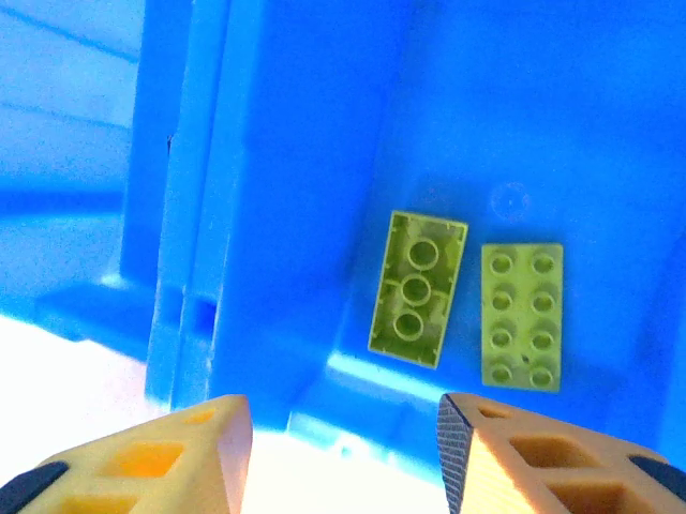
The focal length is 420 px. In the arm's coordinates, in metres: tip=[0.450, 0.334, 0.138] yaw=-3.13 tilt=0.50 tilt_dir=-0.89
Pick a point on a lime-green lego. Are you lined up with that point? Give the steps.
Lime-green lego: pixel (424, 245)
Going straight down, the gripper lands at: (414, 322)
Offset right in the image ≈ 0.005 m
Offset up in the image ≈ 0.033 m
Image right, in the arm's axes = (cos(yaw), sin(yaw)) = (cos(-3.13), sin(-3.13)) = (-1.000, -0.012)
Image up, in the arm's axes = (-sin(yaw), cos(yaw)) = (0.012, -1.000)
Move = offset right · image right + offset up · image up = 0.005 · (-1.000, -0.012) + 0.033 · (0.012, -1.000) = (-0.005, -0.033) m
Target = tip + move = (0.450, 0.334) + (-0.005, -0.033) = (0.445, 0.301) m
Length of the move = √((-0.005)² + (-0.033)²) = 0.033 m
Lined up (within 0.02 m)? 0.033 ≥ 0.02, so no
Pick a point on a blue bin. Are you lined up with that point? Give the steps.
Blue bin: pixel (294, 120)
Going straight down, the gripper lands at: (414, 322)
Offset right in the image ≈ -0.022 m
Offset up in the image ≈ 0.072 m
Image right, in the arm's axes = (cos(yaw), sin(yaw)) = (cos(-3.13), sin(-3.13)) = (-1.000, -0.012)
Image up, in the arm's axes = (-sin(yaw), cos(yaw)) = (0.012, -1.000)
Move = offset right · image right + offset up · image up = -0.022 · (-1.000, -0.012) + 0.072 · (0.012, -1.000) = (0.023, -0.072) m
Target = tip + move = (0.450, 0.334) + (0.023, -0.072) = (0.473, 0.262) m
Length of the move = √(0.023² + (-0.072)²) = 0.076 m
Lined up (within 0.02 m)? 0.076 ≥ 0.02, so no
